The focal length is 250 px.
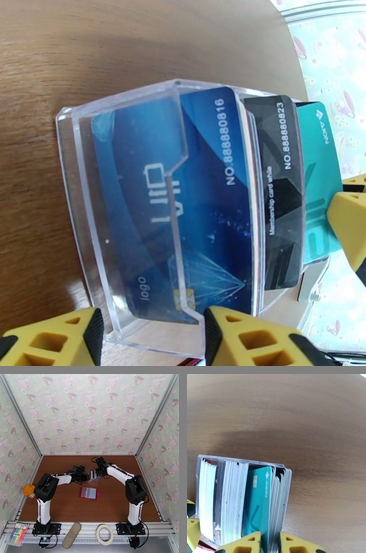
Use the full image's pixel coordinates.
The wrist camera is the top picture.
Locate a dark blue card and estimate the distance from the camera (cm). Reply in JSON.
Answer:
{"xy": [164, 198], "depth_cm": 7.7}

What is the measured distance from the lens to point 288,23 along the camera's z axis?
50.1 cm

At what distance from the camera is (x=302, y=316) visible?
19.29 inches

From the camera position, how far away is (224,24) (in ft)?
0.627

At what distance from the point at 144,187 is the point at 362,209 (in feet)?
0.336

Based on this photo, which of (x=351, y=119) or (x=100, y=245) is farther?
(x=351, y=119)

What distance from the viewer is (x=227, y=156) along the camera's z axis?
0.070m

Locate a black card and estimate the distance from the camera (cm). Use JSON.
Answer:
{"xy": [278, 198], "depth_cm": 9.0}

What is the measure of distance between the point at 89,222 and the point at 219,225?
49mm

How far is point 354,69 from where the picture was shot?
0.443m

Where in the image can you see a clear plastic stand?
(76, 198)

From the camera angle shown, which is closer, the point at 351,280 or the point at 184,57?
the point at 184,57

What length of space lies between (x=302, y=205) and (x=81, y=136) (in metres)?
0.089

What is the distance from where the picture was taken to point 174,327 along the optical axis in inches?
3.39

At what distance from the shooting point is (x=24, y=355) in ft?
0.155

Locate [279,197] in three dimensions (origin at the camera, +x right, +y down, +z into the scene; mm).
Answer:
(36, 5, 90)

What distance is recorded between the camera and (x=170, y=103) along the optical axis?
71 mm

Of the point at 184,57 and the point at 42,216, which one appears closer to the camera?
the point at 42,216

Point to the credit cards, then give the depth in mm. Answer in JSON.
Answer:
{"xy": [210, 181], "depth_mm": 73}

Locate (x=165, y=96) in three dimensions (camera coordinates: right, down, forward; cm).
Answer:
(-0.5, -2.5, 7.1)
